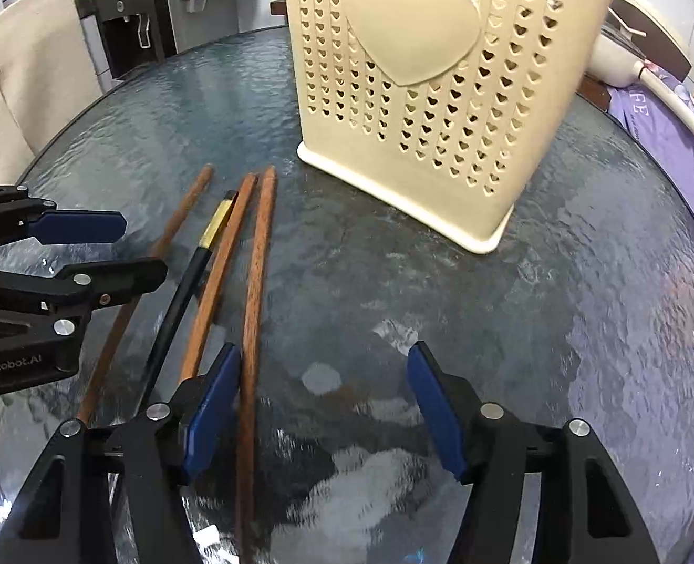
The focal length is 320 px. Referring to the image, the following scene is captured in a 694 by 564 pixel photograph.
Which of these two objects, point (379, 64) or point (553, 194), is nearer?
point (379, 64)

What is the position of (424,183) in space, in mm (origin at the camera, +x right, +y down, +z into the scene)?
(37, -45, 143)

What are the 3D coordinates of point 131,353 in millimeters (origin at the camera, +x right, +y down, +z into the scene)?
(-96, 34, 119)

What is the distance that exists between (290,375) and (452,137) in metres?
0.11

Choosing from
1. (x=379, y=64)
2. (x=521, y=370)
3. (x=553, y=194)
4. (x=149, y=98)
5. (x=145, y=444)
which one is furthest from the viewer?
(x=149, y=98)

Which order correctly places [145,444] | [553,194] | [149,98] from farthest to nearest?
[149,98], [553,194], [145,444]

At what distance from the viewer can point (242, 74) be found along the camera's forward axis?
0.26 metres

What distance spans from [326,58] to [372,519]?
0.611 ft

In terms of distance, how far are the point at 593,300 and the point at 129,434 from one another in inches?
8.53

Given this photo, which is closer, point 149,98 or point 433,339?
point 433,339

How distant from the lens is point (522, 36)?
0.07 metres

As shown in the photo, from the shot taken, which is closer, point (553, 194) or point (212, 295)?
point (212, 295)

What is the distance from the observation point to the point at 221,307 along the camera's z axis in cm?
13.5

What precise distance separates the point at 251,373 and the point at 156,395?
4.4cm

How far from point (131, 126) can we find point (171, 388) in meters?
0.24

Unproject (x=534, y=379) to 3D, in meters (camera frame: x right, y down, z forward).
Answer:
(0.086, 0.045, 0.125)

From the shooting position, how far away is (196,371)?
0.12 metres

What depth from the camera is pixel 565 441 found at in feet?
0.21

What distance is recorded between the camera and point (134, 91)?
25.9cm

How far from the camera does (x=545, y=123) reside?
0.281ft

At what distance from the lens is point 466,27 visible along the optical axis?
2.95 inches

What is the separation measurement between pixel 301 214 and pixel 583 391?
0.17m

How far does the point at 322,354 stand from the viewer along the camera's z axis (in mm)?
128
